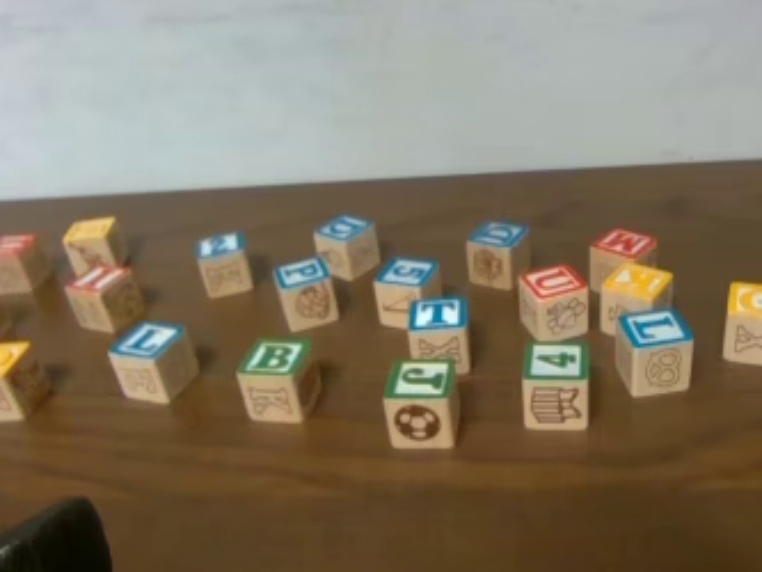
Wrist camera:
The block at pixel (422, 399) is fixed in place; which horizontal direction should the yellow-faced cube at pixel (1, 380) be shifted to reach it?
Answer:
right
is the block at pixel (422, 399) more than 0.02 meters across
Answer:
yep
